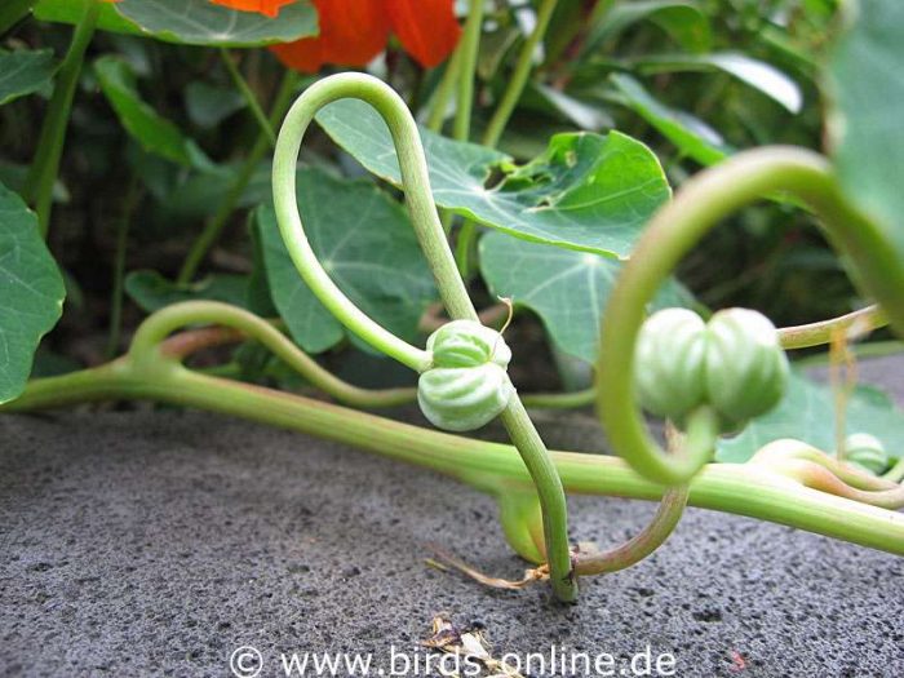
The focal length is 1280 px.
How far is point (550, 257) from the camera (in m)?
0.247
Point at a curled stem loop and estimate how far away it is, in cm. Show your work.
Position in the image: (439, 271)
Edge pixels: (304, 93), (575, 597)
Apparent size = √((575 - 304)² + (597 - 93)²) = 572 px
Actual size ≈ 6.9 cm
Depth = focal length · actual size / apparent size = 1280 · 6.9 / 572 = 15.4 cm
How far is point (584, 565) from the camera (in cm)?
16.9
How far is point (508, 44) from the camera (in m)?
0.277
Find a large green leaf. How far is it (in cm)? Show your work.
Position in the image: (530, 193)
Edge pixels: (318, 120), (656, 208)
Apparent size = √((656 - 318)² + (208 - 120)²) = 349 px
Actual size ≈ 5.5 cm
Depth = focal length · actual size / apparent size = 1280 · 5.5 / 349 = 20.2 cm
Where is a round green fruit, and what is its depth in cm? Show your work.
Position in the image: (465, 377)
Edge pixels: (452, 430), (478, 323)
Apparent size = √((478 - 452)² + (430 - 323)²) = 110 px
Actual size ≈ 1.2 cm
Depth = focal length · actual size / apparent size = 1280 · 1.2 / 110 = 14.0 cm
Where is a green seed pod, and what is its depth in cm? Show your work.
Position in the image: (744, 364)
Edge pixels: (740, 309), (747, 420)
Apparent size = √((747 - 740)² + (420 - 309)²) = 111 px
Actual size ≈ 1.1 cm
Depth = focal length · actual size / apparent size = 1280 · 1.1 / 111 = 12.7 cm
